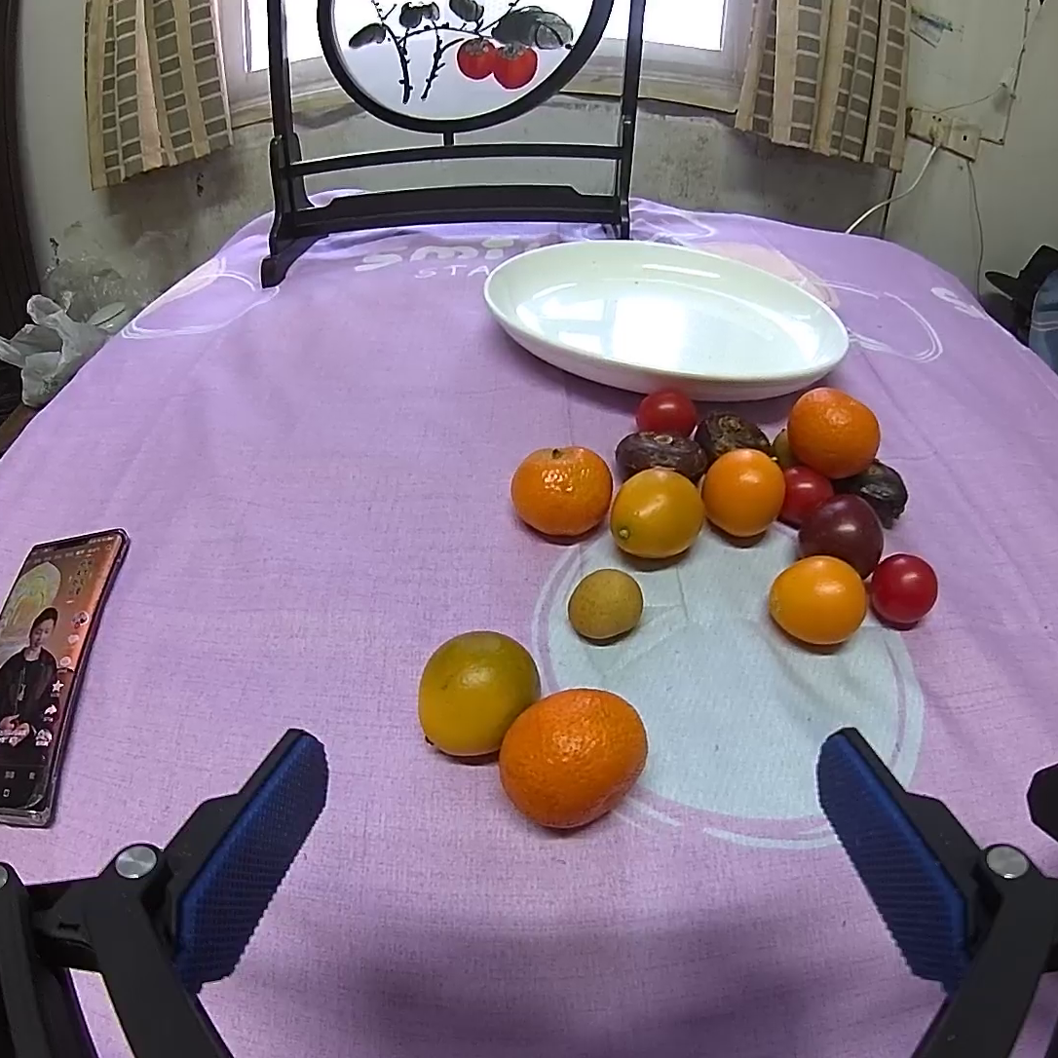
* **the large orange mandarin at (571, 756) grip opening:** 4.3 centimetres
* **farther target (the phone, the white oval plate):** The white oval plate
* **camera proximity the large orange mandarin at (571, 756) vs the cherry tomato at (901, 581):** The large orange mandarin
